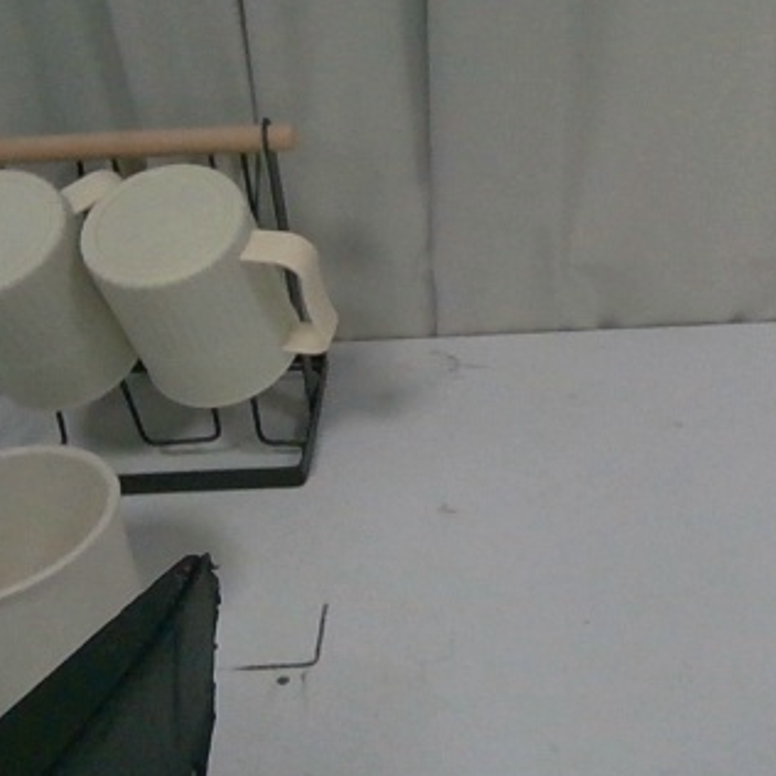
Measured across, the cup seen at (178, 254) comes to 3.3 in.
